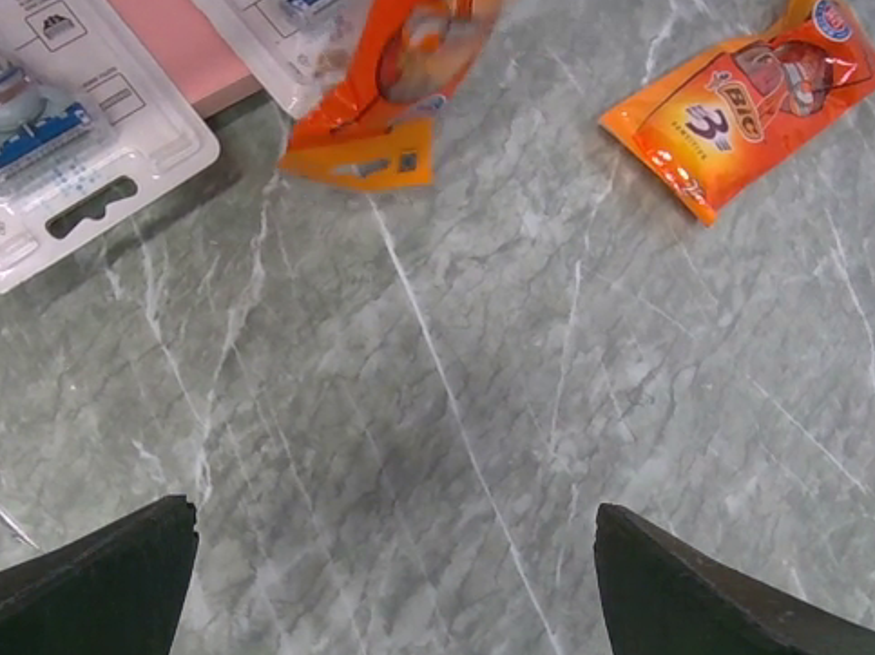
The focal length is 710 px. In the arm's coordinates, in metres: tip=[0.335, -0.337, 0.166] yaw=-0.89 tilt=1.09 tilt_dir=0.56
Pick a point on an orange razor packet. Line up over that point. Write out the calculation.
Orange razor packet: pixel (740, 107)
Where the gripper would land: (326, 543)
Error right in the image ≈ 0.190 m
Error up in the image ≈ 0.214 m
Image right, in the arm's axes = (cos(yaw), sin(yaw)) = (cos(-0.89), sin(-0.89)) = (0.629, -0.777)
Image up, in the arm's axes = (-sin(yaw), cos(yaw)) = (0.777, 0.629)
Move = error right * image right + error up * image up = 0.190 * (0.629, -0.777) + 0.214 * (0.777, 0.629) = (0.286, -0.013) m
New position = tip + move = (0.335, -0.337) + (0.286, -0.013) = (0.621, -0.350) m
Distance to move = sqrt(0.286^2 + (-0.013)^2) = 0.286 m
Lined up to begin with (within 0.02 m)? 0.286 >= 0.02, so no
